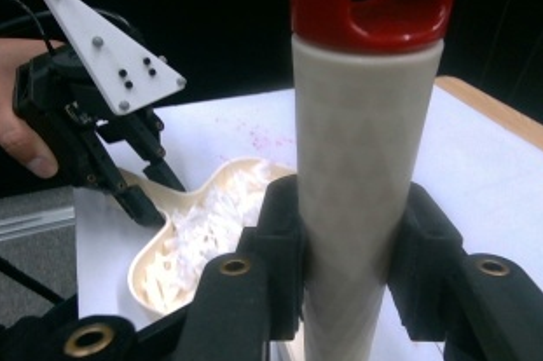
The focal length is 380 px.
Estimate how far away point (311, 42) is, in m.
0.062
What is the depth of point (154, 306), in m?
0.254
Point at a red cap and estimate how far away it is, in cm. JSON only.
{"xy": [395, 21], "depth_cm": 6.0}
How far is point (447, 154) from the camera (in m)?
0.432
